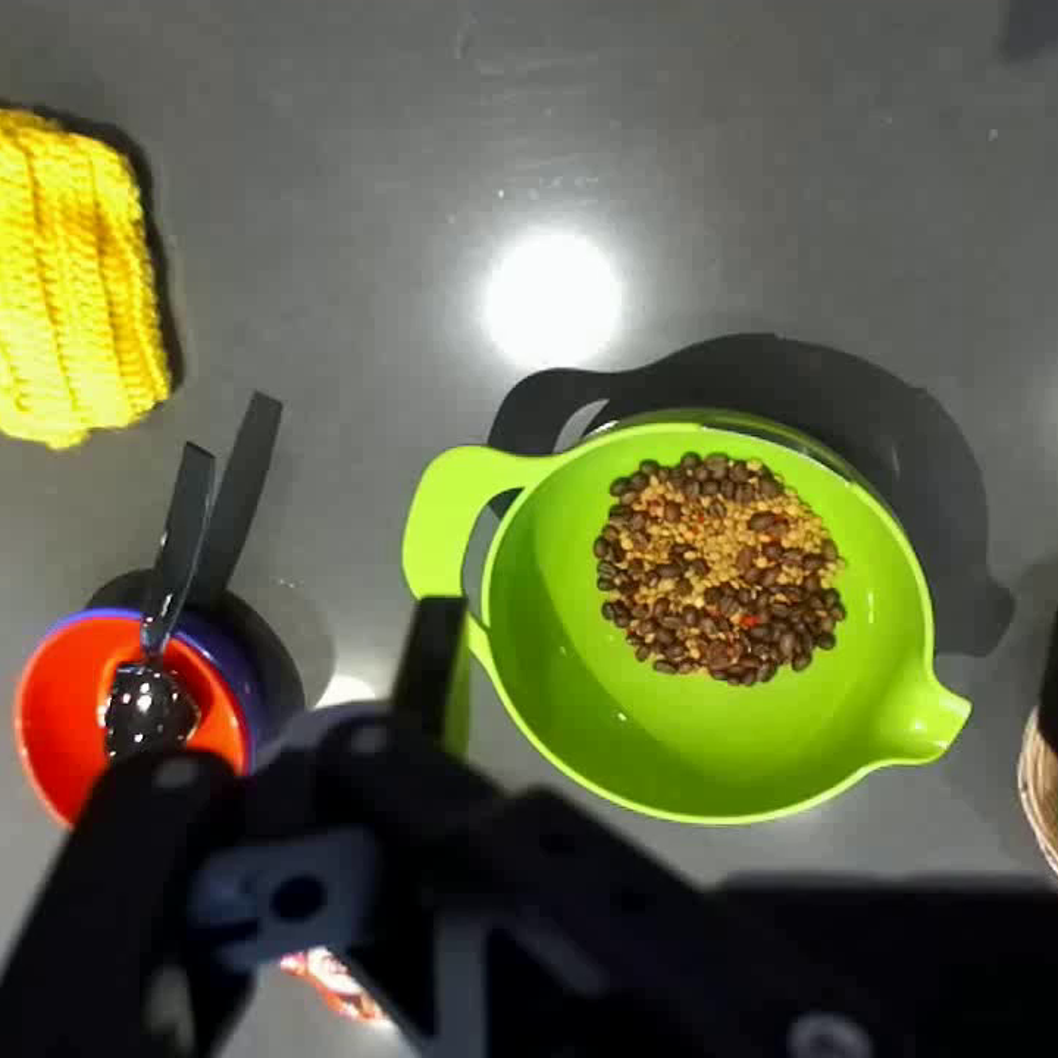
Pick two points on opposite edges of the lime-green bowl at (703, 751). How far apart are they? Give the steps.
Actual size ≈ 18.3 cm
Opposite edges: (657, 421), (711, 823)
Size in the image = √((711 - 657)² + (823 - 421)²) = 406 px
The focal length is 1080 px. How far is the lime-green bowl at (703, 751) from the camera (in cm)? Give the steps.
Distance = focal length × actual size / size in the image = 1080 × 18.3 / 406 = 48.7 cm
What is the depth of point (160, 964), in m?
0.084
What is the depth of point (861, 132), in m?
0.448
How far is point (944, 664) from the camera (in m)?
0.525
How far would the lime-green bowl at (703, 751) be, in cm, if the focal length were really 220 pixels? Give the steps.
Distance = focal length × actual size / size in the image = 220 × 18.3 / 406 = 9.9 cm
